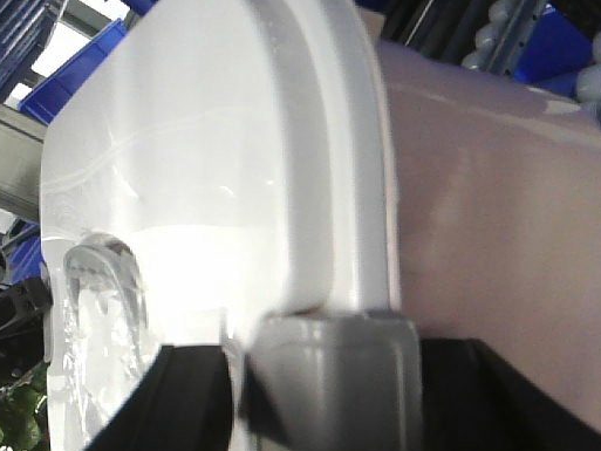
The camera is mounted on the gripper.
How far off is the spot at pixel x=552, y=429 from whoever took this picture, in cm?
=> approx. 8.0 cm
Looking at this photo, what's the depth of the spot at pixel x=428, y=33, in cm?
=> approx. 66.0 cm
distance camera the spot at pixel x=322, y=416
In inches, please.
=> approx. 3.7 in
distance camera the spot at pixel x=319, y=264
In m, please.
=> approx. 0.100 m
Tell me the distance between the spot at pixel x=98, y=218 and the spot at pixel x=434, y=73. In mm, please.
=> approx. 109 mm
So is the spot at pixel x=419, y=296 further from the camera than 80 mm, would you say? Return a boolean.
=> true
